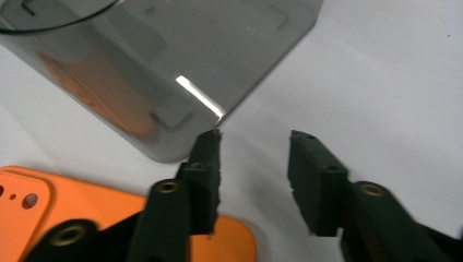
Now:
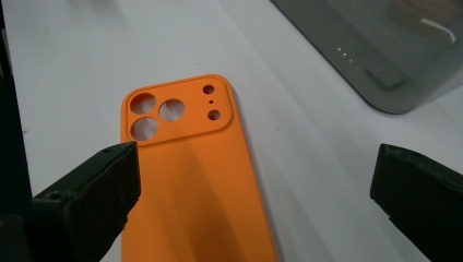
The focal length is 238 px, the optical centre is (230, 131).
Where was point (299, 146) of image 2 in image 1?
hidden
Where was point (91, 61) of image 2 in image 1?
out of view
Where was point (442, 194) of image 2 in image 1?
on the gripper
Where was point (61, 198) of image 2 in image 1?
on the gripper
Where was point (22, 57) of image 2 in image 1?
out of view
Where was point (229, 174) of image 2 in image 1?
out of view
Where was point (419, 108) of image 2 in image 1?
hidden
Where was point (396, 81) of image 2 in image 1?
[182, 115]
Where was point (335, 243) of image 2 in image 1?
out of view
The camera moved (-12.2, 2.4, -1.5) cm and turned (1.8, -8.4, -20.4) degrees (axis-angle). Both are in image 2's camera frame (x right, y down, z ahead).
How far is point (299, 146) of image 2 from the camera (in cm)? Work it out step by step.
Match in image 1: hidden, so can't triangulate
Estimated depth ≈ 14.9 cm
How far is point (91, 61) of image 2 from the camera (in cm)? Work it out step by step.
Match in image 1: out of view, so can't triangulate
Estimated depth ≈ 18.7 cm
